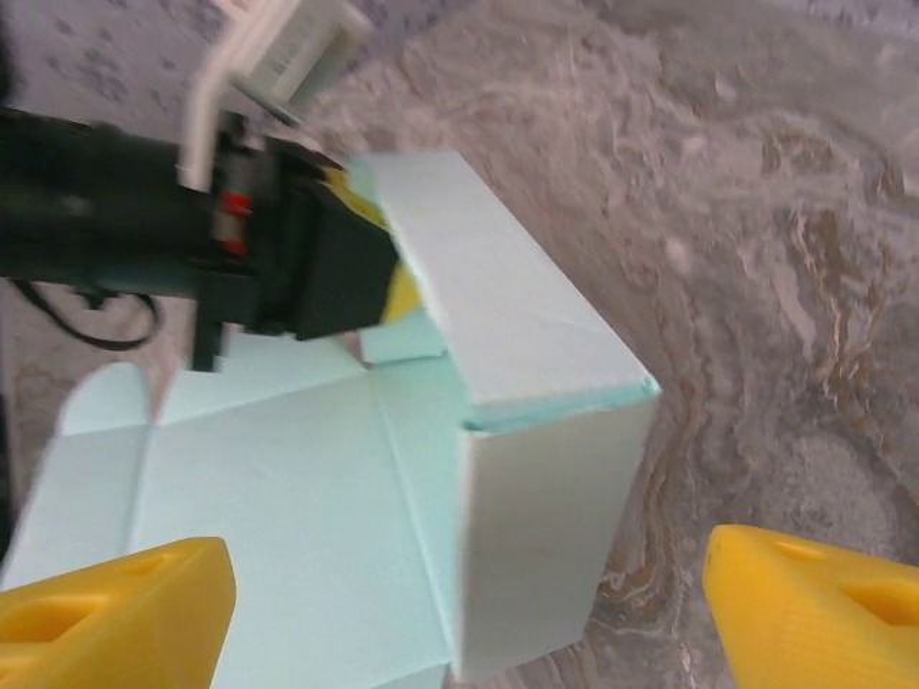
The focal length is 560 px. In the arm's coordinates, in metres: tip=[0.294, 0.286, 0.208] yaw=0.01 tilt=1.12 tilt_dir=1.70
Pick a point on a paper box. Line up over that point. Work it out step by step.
Paper box: pixel (417, 505)
Going straight down, the gripper lands at: (532, 641)
Offset right in the image ≈ -0.042 m
Offset up in the image ≈ 0.053 m
Image right, in the arm's axes = (cos(yaw), sin(yaw)) = (cos(0.01), sin(0.01)) = (1.000, 0.010)
Image up, in the arm's axes = (-sin(yaw), cos(yaw)) = (-0.010, 1.000)
Move = offset right × image right + offset up × image up = -0.042 × (1.000, 0.010) + 0.053 × (-0.010, 1.000) = (-0.043, 0.053) m
Goal = tip + move = (0.294, 0.286) + (-0.043, 0.053) = (0.251, 0.339) m
Length of the move = √((-0.043)² + 0.053²) = 0.068 m
Lined up already (within 0.02 m)? 0.068 ≥ 0.02, so no
